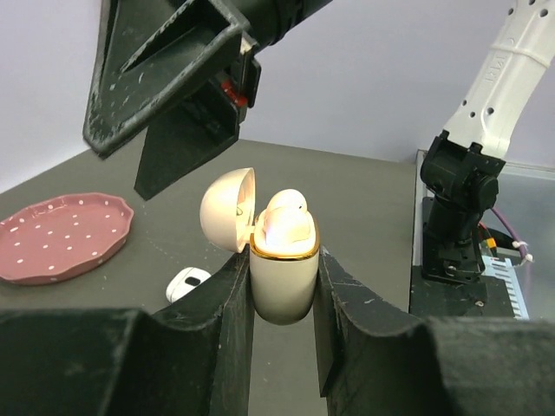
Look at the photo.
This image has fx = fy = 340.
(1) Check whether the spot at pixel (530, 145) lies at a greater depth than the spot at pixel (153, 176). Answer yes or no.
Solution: yes
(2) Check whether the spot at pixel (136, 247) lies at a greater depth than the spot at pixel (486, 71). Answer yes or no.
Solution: yes
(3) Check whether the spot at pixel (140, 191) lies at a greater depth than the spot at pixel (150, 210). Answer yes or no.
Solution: no
